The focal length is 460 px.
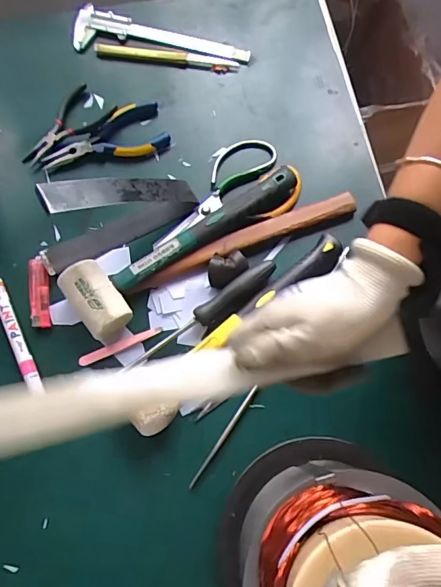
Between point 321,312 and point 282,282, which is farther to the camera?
point 282,282

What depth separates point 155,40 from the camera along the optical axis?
2.026ft

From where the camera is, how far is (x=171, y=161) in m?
0.576

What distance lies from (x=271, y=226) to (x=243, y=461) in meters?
0.257

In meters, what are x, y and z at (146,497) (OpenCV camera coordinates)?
(-0.074, 0.204, 0.458)

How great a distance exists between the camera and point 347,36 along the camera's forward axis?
3.856 ft

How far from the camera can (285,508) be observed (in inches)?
12.78

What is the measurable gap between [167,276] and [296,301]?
223 mm

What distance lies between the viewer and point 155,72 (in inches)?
23.77

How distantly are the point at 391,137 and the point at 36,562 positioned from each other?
1.002 meters

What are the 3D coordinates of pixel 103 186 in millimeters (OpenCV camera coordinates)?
(-113, -103, 443)

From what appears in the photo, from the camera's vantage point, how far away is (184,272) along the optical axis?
514mm

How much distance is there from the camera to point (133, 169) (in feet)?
1.861

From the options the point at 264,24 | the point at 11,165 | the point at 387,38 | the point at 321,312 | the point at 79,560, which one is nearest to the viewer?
the point at 321,312

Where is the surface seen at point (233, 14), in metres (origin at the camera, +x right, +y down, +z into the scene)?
(0.018, -0.378, 0.623)

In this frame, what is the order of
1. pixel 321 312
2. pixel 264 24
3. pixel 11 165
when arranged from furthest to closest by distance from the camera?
pixel 264 24 → pixel 11 165 → pixel 321 312

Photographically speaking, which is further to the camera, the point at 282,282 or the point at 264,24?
the point at 264,24

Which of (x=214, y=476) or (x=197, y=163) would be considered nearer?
(x=214, y=476)

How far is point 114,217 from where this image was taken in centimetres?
53.4

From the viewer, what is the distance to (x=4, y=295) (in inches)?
19.70

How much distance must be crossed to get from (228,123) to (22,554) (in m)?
0.526

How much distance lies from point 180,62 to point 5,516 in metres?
0.568

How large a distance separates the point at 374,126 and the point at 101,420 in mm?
913
